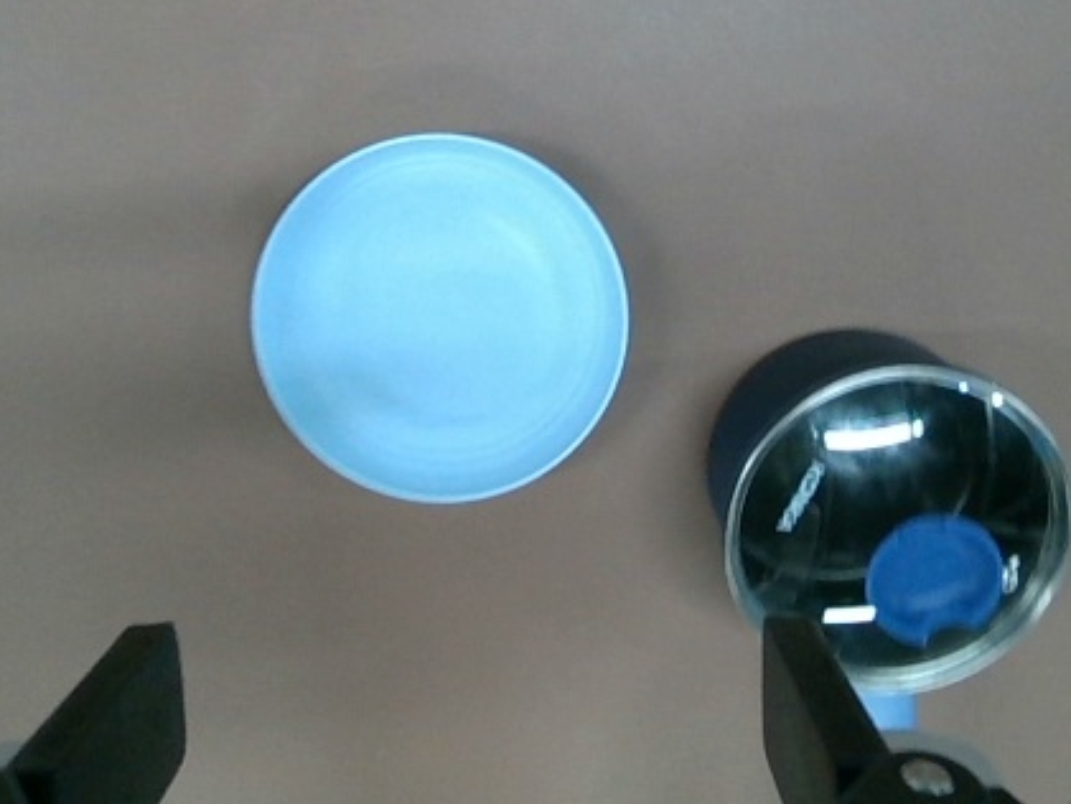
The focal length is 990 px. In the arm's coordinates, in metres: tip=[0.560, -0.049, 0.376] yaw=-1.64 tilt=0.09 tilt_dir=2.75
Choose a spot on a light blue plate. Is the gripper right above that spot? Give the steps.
Light blue plate: at (438, 314)
Where the gripper would land: (530, 249)
Offset right in the image ≈ -0.052 m
Offset up in the image ≈ -0.036 m
Image right, in the arm's axes = (cos(yaw), sin(yaw)) = (cos(-1.64), sin(-1.64)) = (-0.069, -0.998)
Image up, in the arm's axes = (-sin(yaw), cos(yaw)) = (0.998, -0.069)
Move = offset right × image right + offset up × image up = -0.052 × (-0.069, -0.998) + (-0.036) × (0.998, -0.069) = (-0.032, 0.054) m
Target = tip + move = (0.560, -0.049) + (-0.032, 0.054) = (0.528, 0.005) m
Length of the move = √((-0.032)² + 0.054²) = 0.063 m
Lined up (within 0.02 m)? 0.063 ≥ 0.02, so no
